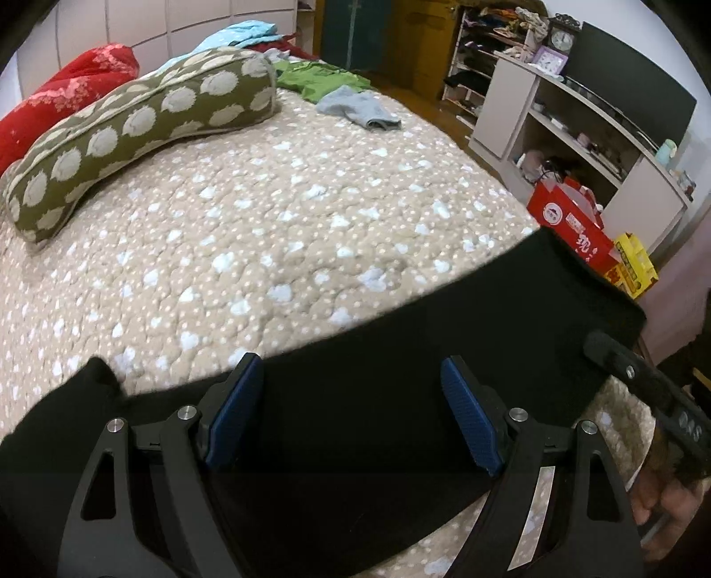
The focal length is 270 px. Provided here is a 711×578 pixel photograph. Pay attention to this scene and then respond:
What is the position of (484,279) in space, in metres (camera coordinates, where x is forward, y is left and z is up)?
(0.166, -0.087, 0.007)

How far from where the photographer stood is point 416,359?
135 mm

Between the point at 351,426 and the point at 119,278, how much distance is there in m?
0.204

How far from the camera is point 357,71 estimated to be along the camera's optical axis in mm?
2413

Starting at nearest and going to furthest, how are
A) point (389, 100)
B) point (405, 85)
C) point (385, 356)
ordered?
point (385, 356) → point (389, 100) → point (405, 85)

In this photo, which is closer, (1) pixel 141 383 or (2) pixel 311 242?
(1) pixel 141 383

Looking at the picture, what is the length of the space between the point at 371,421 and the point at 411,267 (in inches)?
4.20

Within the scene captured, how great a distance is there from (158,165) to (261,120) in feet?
0.484

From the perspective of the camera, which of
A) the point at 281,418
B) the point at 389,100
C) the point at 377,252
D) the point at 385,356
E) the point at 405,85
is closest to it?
the point at 281,418

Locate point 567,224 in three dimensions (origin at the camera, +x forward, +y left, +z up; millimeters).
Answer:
(685, -720, 219)

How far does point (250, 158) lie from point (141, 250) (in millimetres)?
144

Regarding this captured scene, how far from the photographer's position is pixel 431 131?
0.314 m

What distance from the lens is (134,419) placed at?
0.107 m

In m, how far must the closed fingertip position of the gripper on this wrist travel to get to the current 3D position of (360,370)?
0.006

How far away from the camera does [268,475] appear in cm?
10.0

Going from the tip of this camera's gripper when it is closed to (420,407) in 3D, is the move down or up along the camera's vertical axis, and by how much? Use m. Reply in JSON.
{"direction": "down", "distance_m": 0.022}

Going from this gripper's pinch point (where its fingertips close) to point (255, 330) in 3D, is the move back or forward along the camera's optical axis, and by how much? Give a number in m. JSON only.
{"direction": "forward", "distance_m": 0.023}

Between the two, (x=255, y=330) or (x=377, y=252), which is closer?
(x=255, y=330)

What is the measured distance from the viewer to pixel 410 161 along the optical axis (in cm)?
25.0

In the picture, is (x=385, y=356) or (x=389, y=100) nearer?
(x=385, y=356)

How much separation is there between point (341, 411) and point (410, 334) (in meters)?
0.054

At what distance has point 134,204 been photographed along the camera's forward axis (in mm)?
206

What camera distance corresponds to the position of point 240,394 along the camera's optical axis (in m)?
0.093

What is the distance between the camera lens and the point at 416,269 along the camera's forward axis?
18.4cm

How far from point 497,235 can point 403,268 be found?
10.6 centimetres

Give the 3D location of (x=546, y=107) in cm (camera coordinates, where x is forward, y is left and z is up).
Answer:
(88.1, -98.4, 92.1)

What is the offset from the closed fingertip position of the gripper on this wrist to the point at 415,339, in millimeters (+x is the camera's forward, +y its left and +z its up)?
(11, -34, 9)
